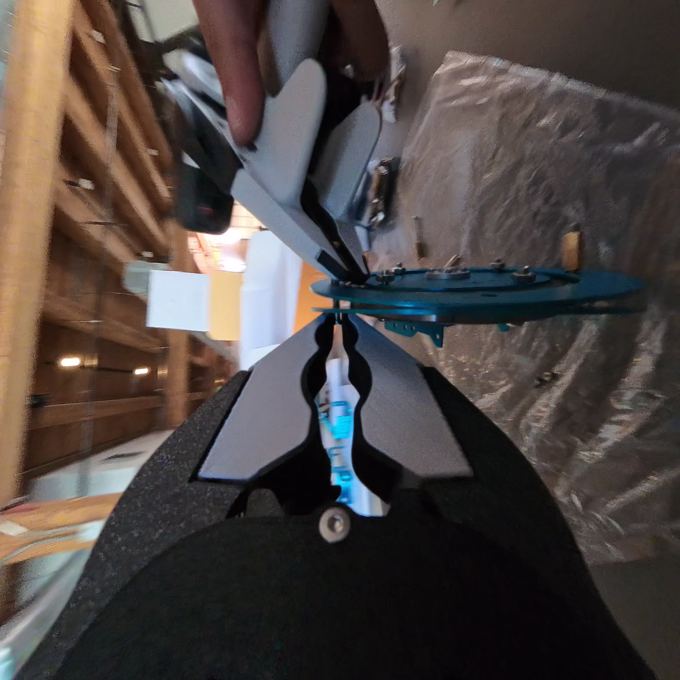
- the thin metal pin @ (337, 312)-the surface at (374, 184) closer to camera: the thin metal pin @ (337, 312)
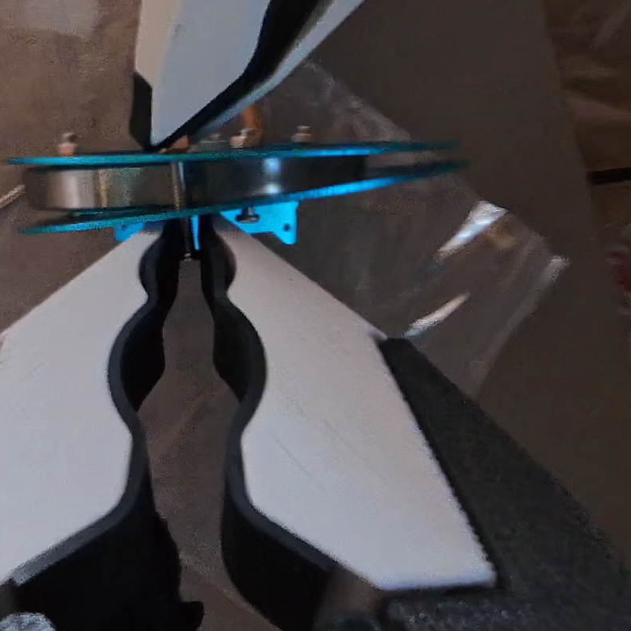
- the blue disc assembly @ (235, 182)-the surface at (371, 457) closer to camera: the surface at (371, 457)
